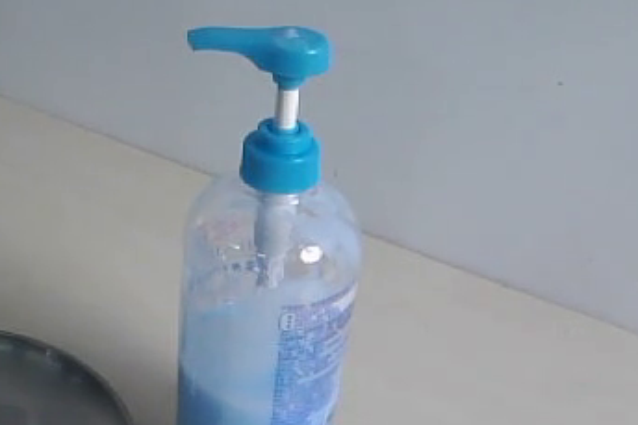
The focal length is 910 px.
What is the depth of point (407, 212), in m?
0.721
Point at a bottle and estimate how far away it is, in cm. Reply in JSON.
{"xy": [275, 245], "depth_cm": 41.0}
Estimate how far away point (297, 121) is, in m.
0.406
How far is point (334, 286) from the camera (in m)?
0.421
